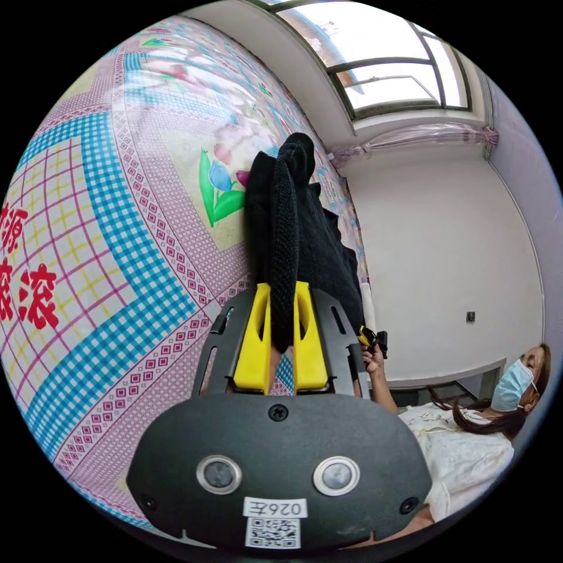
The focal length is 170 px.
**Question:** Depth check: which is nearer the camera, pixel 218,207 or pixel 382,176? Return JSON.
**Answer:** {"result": "pixel 218,207"}

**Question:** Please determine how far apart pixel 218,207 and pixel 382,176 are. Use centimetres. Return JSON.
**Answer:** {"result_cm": 216.0}

